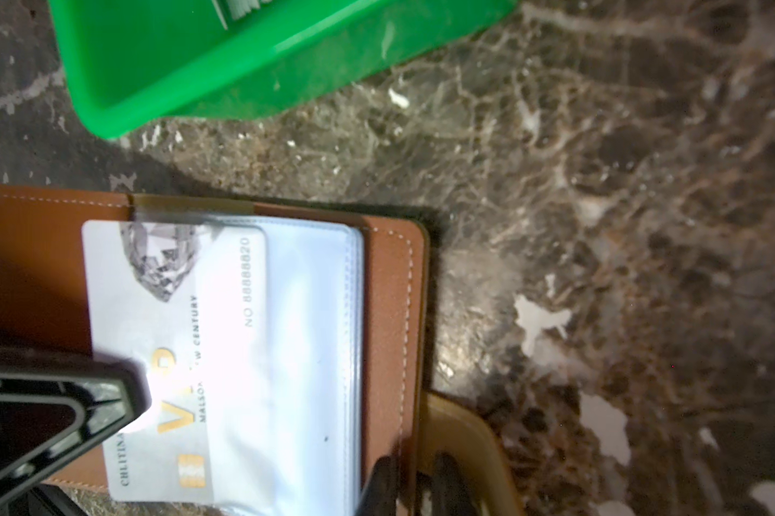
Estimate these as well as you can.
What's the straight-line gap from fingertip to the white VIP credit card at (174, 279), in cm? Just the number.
8.4
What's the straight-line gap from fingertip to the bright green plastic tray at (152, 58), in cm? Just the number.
11.3
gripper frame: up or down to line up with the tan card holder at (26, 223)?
up
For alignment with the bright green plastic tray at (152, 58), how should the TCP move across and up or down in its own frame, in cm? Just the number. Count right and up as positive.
[-5.9, 9.0]
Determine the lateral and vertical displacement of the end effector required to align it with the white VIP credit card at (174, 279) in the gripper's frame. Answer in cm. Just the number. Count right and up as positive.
[-6.8, 3.6]
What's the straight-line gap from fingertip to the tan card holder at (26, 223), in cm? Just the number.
13.9
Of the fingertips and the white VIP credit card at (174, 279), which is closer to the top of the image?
the white VIP credit card at (174, 279)
